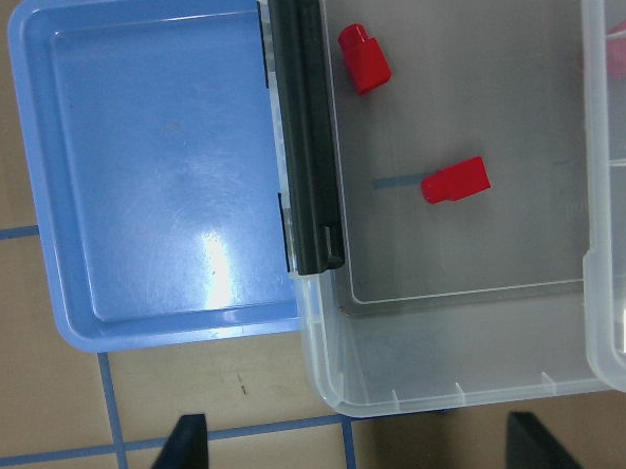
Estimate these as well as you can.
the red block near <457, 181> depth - 44.5 centimetres
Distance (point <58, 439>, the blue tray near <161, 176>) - 29.7 centimetres
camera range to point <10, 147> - 48.1 centimetres
